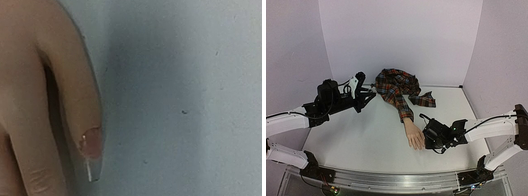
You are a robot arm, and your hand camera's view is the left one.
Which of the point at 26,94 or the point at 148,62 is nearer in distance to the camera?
the point at 26,94

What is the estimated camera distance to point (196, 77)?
15.4 centimetres

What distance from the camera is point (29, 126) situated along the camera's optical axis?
4.87 inches

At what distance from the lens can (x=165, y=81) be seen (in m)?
0.15

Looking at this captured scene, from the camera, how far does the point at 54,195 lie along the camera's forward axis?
0.12m

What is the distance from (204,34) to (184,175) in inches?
2.88

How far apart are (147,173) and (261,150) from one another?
59mm

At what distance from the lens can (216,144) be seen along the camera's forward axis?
0.15 m

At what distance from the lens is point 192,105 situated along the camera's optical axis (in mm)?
151

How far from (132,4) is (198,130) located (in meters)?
0.07

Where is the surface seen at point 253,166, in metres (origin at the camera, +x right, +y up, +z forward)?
(0.061, -0.032, 0.143)

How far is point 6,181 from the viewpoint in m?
0.12

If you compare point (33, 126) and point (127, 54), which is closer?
point (33, 126)

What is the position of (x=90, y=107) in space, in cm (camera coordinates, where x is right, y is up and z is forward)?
(-1.8, -0.4, 13.8)

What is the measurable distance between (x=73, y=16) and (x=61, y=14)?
2.0 cm

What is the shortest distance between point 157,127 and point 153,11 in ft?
0.20

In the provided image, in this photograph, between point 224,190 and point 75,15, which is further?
point 75,15

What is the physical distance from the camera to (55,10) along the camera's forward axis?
0.14 meters

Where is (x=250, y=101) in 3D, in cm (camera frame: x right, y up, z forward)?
(6.1, 0.0, 15.1)

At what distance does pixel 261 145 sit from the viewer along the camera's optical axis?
145 mm

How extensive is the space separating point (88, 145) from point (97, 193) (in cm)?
2.5
